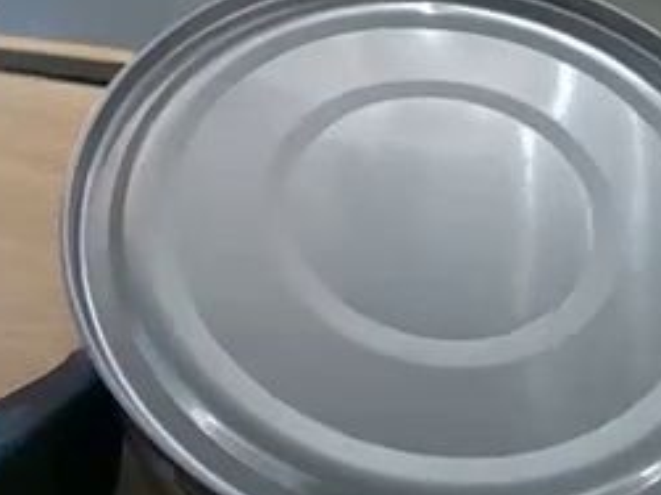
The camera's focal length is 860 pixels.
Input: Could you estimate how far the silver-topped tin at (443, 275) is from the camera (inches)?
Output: Looking through the camera, the silver-topped tin at (443, 275) is about 3.7 inches away.
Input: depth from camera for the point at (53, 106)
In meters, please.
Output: The depth of the point at (53, 106) is 0.137 meters.
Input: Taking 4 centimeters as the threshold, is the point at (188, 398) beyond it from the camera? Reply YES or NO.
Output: YES
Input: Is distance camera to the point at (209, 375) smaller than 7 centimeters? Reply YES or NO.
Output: NO
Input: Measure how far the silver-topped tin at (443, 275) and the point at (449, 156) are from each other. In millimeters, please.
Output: In the real scene, the silver-topped tin at (443, 275) and the point at (449, 156) are separated by 15 millimeters, point to point.
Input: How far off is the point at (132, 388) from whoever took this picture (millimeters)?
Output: The point at (132, 388) lies at roughly 83 millimeters from the camera.
